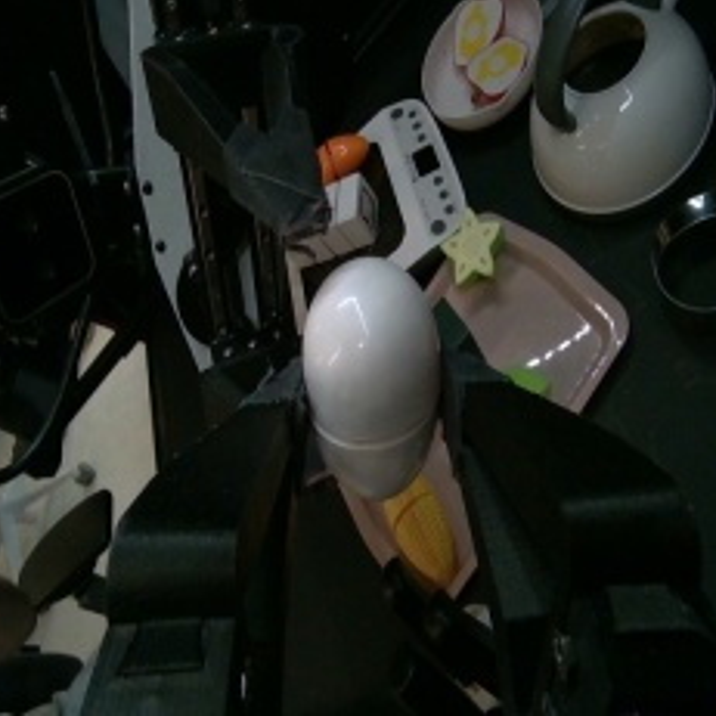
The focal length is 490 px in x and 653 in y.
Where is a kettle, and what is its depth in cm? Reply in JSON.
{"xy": [624, 103], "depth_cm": 31.2}
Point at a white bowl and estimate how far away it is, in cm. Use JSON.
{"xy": [447, 88], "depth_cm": 46.4}
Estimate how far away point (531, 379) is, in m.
0.340
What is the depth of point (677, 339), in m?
0.305
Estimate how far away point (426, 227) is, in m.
0.412
